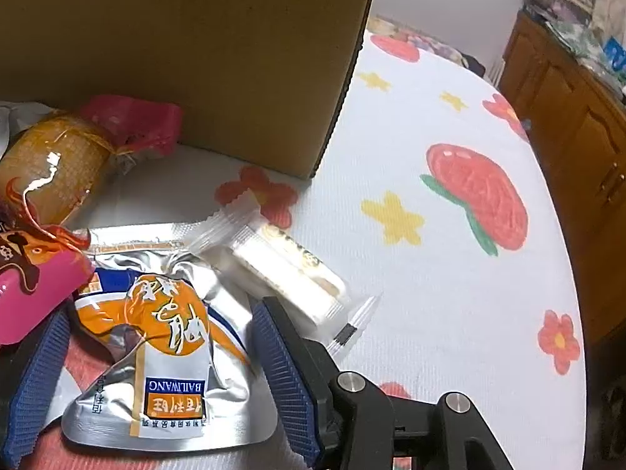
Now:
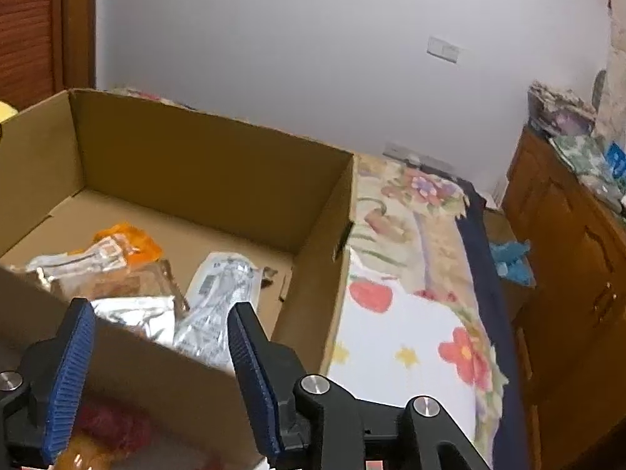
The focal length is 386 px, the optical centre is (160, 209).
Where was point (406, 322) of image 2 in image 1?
[440, 75]
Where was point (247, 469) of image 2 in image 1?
[303, 185]
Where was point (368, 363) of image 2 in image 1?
[413, 97]
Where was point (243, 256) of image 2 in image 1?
hidden
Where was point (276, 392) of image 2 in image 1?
on the gripper
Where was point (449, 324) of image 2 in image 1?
[486, 89]
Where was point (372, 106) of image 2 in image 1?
out of view
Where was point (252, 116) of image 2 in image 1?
out of view
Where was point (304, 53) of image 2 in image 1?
out of view
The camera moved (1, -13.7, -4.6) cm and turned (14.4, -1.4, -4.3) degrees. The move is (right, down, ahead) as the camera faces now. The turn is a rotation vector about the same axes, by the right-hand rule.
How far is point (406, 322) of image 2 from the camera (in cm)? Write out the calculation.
In image 1: (440, 75)
Lens distortion: too large to triangulate
Depth by eye ~ 30.1 cm
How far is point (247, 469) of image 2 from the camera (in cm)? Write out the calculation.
In image 1: (303, 185)
Lens distortion: too large to triangulate
Depth by eye ~ 20.7 cm
